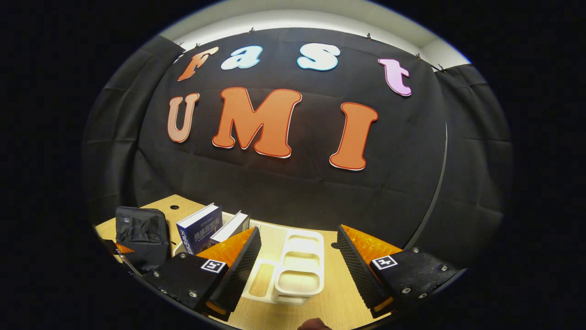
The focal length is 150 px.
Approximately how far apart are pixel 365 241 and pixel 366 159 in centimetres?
53.9

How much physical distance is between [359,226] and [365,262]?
2.291ft

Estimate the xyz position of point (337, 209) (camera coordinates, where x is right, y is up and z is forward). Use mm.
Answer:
(205, -216, 642)

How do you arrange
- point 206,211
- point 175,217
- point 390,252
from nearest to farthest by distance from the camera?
point 390,252 < point 206,211 < point 175,217

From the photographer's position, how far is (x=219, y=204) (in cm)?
72.3

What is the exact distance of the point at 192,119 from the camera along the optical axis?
63.1 centimetres

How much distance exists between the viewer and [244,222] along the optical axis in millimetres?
357

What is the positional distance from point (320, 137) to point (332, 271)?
589mm

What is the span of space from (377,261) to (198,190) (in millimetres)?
907

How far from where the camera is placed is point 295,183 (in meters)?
0.632

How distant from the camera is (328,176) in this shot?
0.606 metres

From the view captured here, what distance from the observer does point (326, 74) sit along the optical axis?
506 mm

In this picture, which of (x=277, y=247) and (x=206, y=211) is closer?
(x=206, y=211)

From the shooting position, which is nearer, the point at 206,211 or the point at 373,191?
the point at 206,211

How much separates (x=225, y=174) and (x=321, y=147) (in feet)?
1.554

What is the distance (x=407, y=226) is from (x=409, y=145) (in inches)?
21.16

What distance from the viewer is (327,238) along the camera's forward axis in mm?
624

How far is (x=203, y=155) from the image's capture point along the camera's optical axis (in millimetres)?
671

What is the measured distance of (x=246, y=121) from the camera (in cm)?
59.1

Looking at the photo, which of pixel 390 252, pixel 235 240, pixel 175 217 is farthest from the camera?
pixel 175 217

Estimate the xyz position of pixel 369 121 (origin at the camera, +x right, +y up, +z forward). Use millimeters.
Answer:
(317, 223, 527)

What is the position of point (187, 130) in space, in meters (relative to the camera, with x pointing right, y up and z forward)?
(-0.603, 0.248, 0.651)
